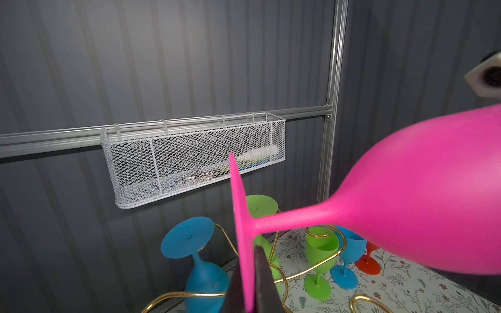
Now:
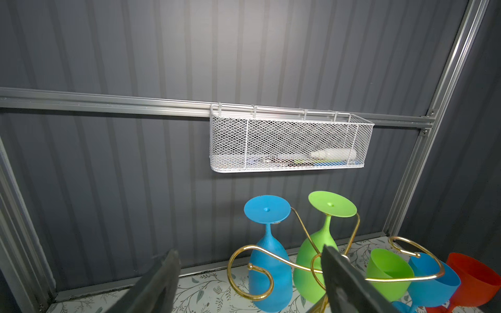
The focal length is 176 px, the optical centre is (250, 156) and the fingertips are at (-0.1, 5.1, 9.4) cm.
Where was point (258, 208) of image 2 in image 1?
[177, 239]
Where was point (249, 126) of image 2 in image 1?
[155, 146]
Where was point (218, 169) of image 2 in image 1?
[126, 205]
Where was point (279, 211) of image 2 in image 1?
[202, 235]
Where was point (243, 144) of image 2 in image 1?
[153, 167]
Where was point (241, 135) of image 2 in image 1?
[149, 157]
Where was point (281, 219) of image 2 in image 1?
[204, 244]
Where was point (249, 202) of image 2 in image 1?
[167, 235]
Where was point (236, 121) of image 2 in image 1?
[138, 143]
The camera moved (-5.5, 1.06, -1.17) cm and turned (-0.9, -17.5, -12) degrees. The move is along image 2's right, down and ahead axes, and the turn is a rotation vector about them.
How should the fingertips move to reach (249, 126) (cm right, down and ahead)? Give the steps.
In image 1: (155, 146)
Lens distortion: small
Corrected for the turn = (155, 146) rotated by (0.9, 17.5, 12) degrees = (220, 132)
Disparity in x = 220 − 249 = -29 px
Pixels from centre = 220 − 250 = -30 px
Depth = (focal length × move right − pixels from centre × move ahead) ÷ disparity = (176 × (-5.5) − (-30) × (-1.17)) ÷ (-29) = (-968 − 35.1) ÷ (-29) = -1003.1 ÷ (-29) = 34.6 cm
Right of the camera ≈ -0.2 cm
Down from the camera ≈ -5.5 cm
Offset = (right, down, depth) − fingertips = (-0.2, -5.5, 34.6) − (-0.1, 5.1, 9.4) = (-0.1, -10.6, 25.2) cm
Would closing now pinch that exact spot? no
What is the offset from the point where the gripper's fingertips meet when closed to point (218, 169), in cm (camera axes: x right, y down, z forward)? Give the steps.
In image 1: (126, 205)
Lens distortion: small
Corrected for the turn = (126, 205) rotated by (0.9, 17.5, 12) degrees = (188, 177)
Disparity in x = 188 − 218 = -30 px
Pixels from centre = 188 − 250 = -62 px
Depth = (focal length × move right − pixels from centre × move ahead) ÷ disparity = (176 × (-5.5) − (-62) × (-1.17)) ÷ (-30) = (-968 − 72.54) ÷ (-30) = -1040.54 ÷ (-30) = 34.7 cm
Right of the camera ≈ -6.3 cm
Down from the camera ≈ 2.4 cm
Offset = (right, down, depth) − fingertips = (-6.3, 2.4, 34.7) − (-0.1, 5.1, 9.4) = (-6.2, -2.7, 25.3) cm
Would closing now pinch that exact spot? no
